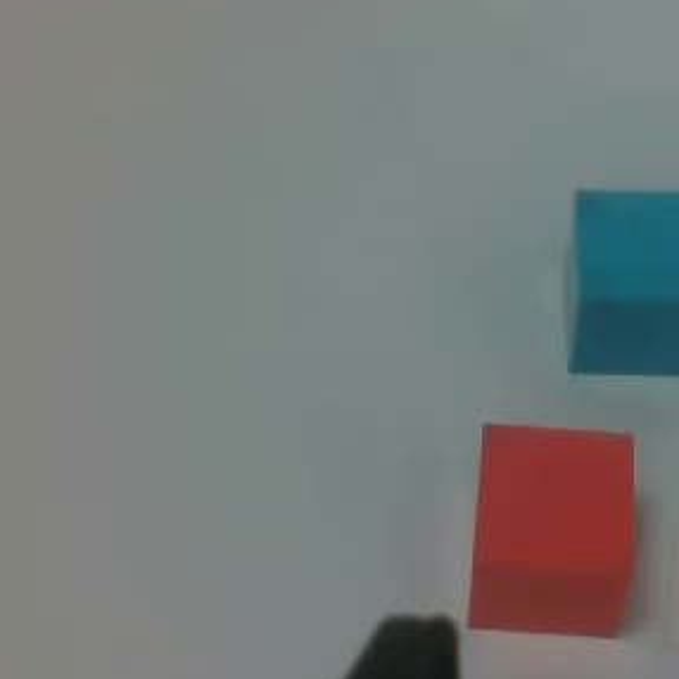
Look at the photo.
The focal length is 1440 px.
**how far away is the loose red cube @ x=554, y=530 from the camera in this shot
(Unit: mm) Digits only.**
362

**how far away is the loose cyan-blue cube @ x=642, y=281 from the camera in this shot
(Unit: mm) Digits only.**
410

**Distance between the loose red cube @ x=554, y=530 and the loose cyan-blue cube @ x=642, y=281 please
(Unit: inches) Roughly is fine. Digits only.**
3

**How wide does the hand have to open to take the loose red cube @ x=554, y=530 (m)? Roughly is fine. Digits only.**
0.04

